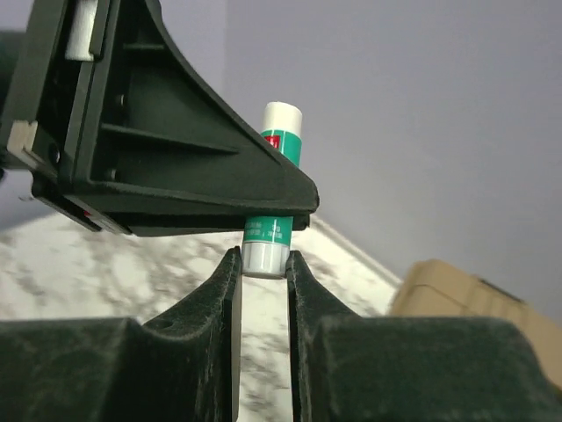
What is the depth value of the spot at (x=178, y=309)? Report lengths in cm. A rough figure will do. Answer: Approximately 9 cm.
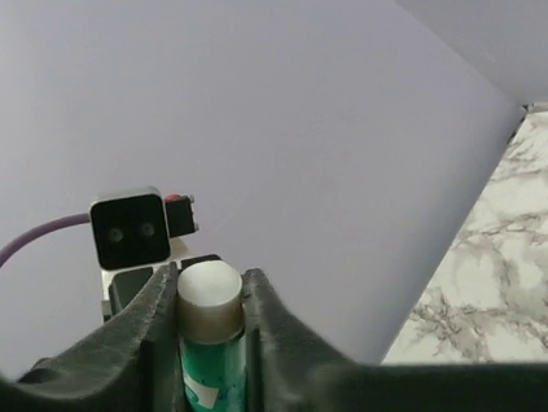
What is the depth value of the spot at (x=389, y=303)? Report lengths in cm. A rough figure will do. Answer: Approximately 83 cm.
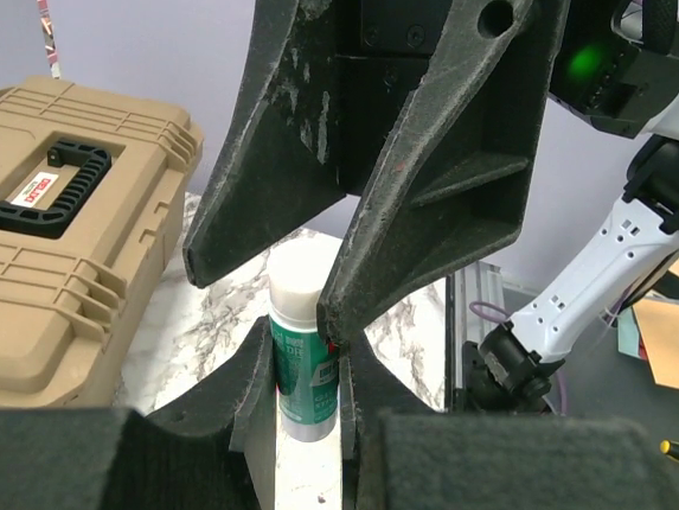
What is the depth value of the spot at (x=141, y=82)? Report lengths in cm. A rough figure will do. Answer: Approximately 76 cm.
